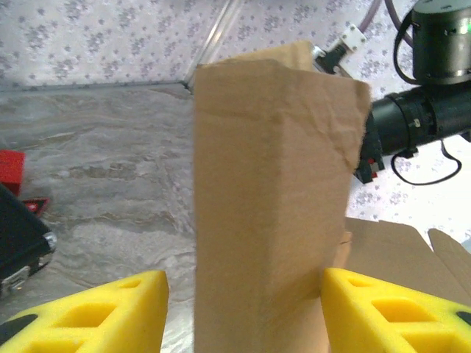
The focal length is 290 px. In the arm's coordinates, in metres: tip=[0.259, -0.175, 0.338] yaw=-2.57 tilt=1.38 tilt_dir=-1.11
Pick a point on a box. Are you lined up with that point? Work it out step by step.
Box: pixel (278, 124)
Going straight down, the gripper lands at: (243, 285)
Error right in the image ≈ -0.019 m (as if seen from straight overhead; perspective puts the point's pixel right of the landing spot)
Error up in the image ≈ 0.010 m
Image right, in the arm's axes = (cos(yaw), sin(yaw)) = (cos(-2.57), sin(-2.57)) = (-0.841, -0.541)
Image up, in the arm's axes = (-sin(yaw), cos(yaw)) = (0.541, -0.841)
Move = error right × image right + error up × image up = -0.019 × (-0.841, -0.541) + 0.010 × (0.541, -0.841) = (0.021, 0.002) m
New position = tip + move = (0.259, -0.175) + (0.021, 0.002) = (0.280, -0.173) m
Length of the move = √(0.021² + 0.002²) = 0.021 m
Lined up (within 0.02 m)? 0.021 ≥ 0.02, so no
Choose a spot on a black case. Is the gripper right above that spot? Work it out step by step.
Black case: pixel (28, 242)
Going straight down, the gripper lands at: (243, 285)
Error right in the image ≈ -0.121 m
Error up in the image ≈ 0.146 m
Image right, in the arm's axes = (cos(yaw), sin(yaw)) = (cos(-2.57), sin(-2.57)) = (-0.841, -0.541)
Image up, in the arm's axes = (-sin(yaw), cos(yaw)) = (0.541, -0.841)
Move = error right × image right + error up × image up = -0.121 × (-0.841, -0.541) + 0.146 × (0.541, -0.841) = (0.181, -0.057) m
New position = tip + move = (0.259, -0.175) + (0.181, -0.057) = (0.440, -0.232) m
Length of the move = √(0.181² + (-0.057)²) = 0.190 m
Lined up (within 0.02 m)? 0.190 ≥ 0.02, so no
